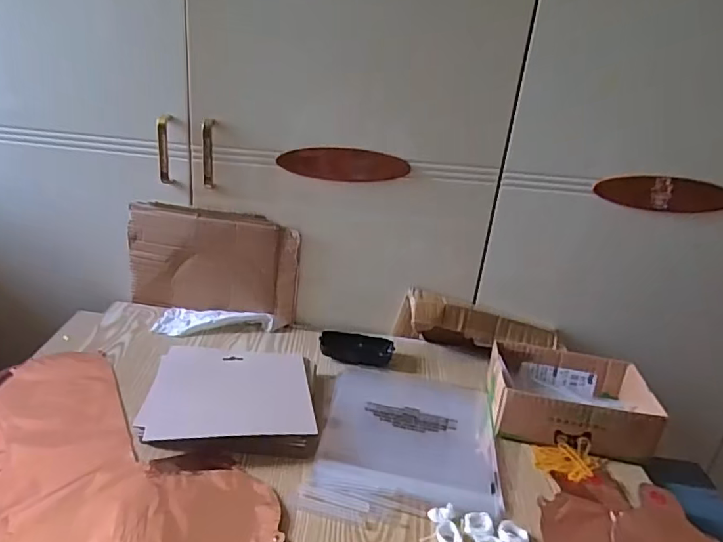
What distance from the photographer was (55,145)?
105.6 centimetres

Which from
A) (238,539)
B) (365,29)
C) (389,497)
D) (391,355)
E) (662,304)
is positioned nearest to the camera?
(238,539)

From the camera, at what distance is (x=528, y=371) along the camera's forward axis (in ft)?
2.514

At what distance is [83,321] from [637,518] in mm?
793

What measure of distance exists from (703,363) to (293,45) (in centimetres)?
83.4

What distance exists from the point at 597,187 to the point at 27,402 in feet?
2.756

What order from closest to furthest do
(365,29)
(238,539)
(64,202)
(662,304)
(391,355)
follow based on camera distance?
(238,539) → (365,29) → (391,355) → (662,304) → (64,202)

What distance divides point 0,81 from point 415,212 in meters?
0.844

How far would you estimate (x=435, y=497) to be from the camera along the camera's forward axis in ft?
1.882

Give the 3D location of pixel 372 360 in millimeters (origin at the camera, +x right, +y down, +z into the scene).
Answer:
(15, 136, 799)

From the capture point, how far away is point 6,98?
976 millimetres

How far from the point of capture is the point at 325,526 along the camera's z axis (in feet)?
1.704

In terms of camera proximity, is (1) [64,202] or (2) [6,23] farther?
(1) [64,202]

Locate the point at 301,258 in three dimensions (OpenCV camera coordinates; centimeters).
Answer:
(-10.0, -2.1, 84.5)

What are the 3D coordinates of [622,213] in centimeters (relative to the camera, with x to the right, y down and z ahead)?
(42.9, -9.6, 91.0)

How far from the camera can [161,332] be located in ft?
2.642

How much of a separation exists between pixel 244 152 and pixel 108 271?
2.021 feet

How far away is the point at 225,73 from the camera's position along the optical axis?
2.438 ft

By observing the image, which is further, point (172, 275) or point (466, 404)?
point (172, 275)

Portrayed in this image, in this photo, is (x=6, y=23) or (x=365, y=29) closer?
(x=365, y=29)

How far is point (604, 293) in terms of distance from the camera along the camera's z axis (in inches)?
37.30

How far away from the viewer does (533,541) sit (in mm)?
539

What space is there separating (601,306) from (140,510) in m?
0.798
